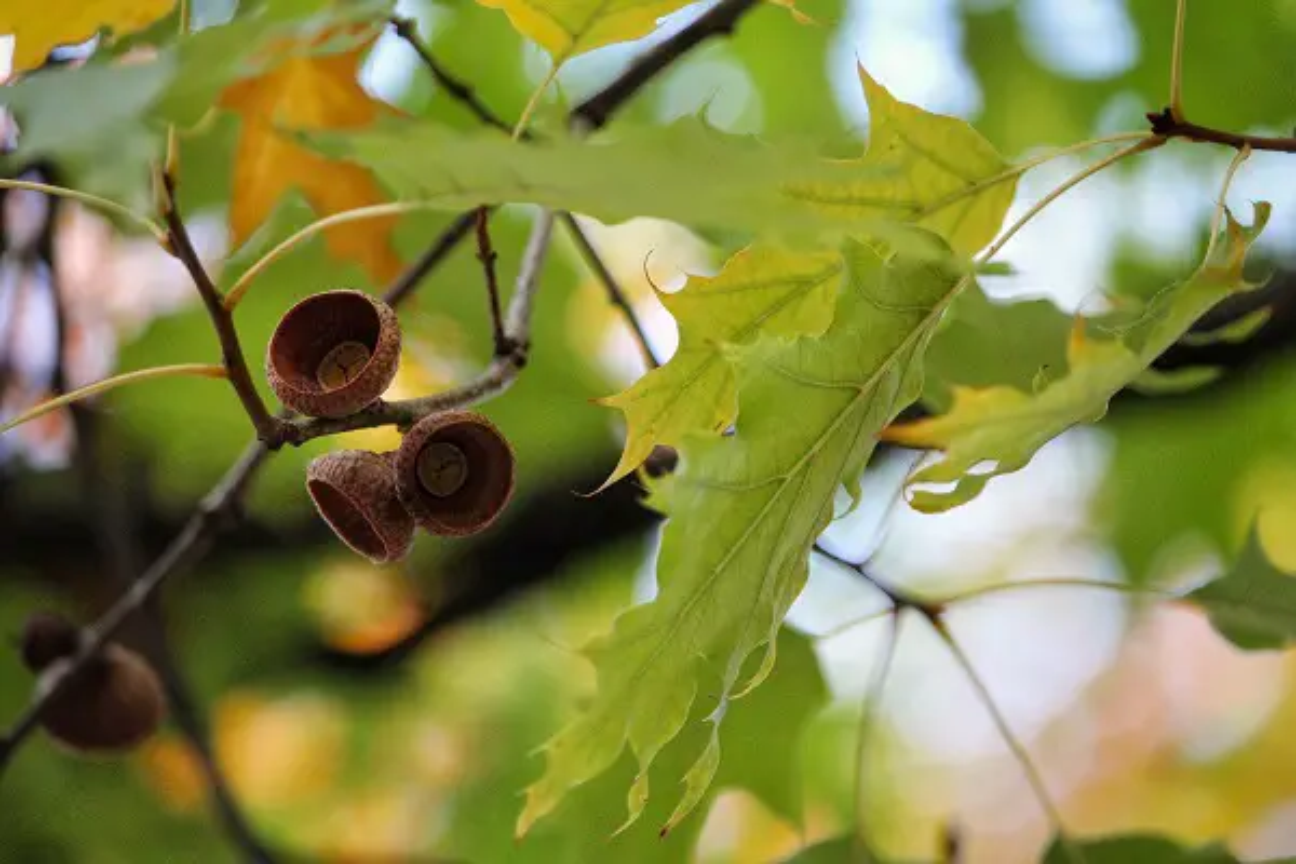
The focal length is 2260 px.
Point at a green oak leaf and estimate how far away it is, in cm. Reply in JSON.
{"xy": [713, 178], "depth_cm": 22.9}
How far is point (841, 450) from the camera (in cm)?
28.1
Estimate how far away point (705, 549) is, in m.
0.276
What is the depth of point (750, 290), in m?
0.301
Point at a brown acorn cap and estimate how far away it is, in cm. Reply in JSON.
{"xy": [333, 353], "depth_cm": 30.3}
